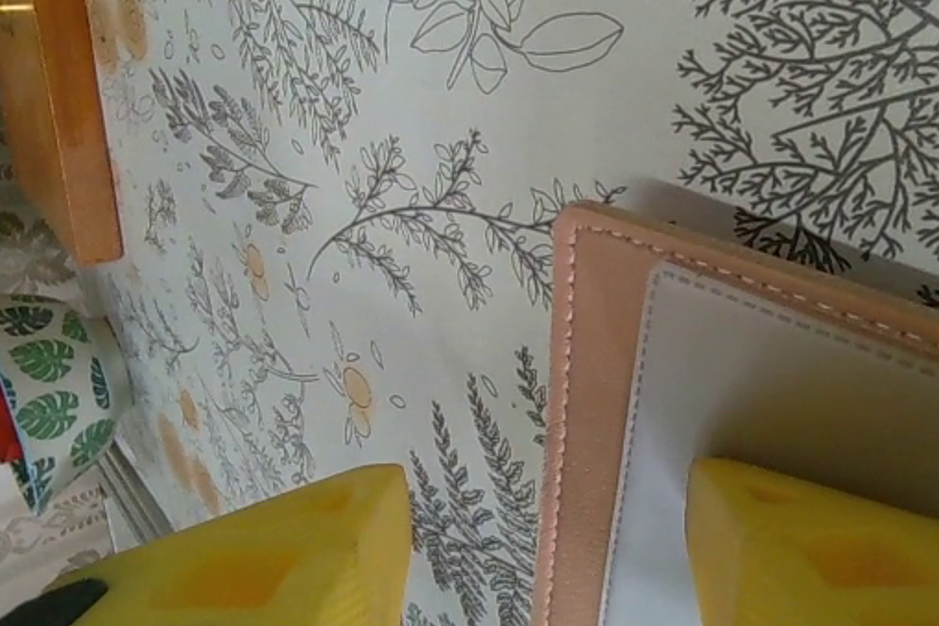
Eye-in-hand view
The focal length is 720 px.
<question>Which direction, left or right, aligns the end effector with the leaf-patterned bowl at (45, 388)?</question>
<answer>left</answer>
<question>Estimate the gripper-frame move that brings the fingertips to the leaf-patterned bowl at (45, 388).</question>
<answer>Left 9.2 in, down 5.6 in, forward 8.0 in.</answer>
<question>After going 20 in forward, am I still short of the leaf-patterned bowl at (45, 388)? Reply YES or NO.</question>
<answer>NO.</answer>
